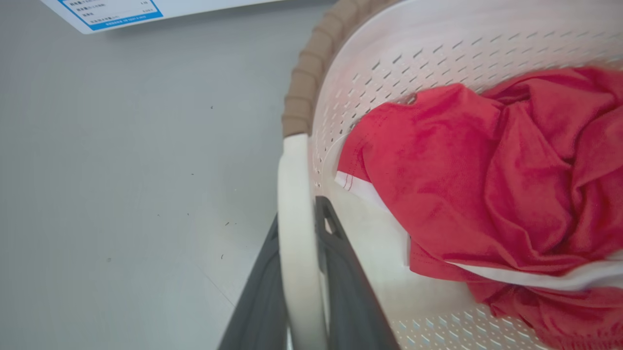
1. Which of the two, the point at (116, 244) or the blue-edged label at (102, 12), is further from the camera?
the point at (116, 244)
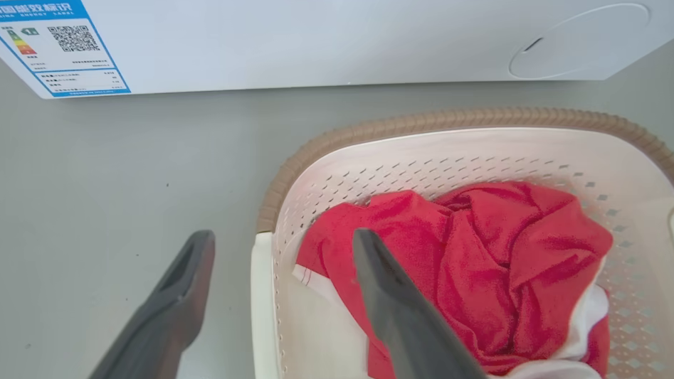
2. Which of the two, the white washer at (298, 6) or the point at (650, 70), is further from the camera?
the point at (650, 70)
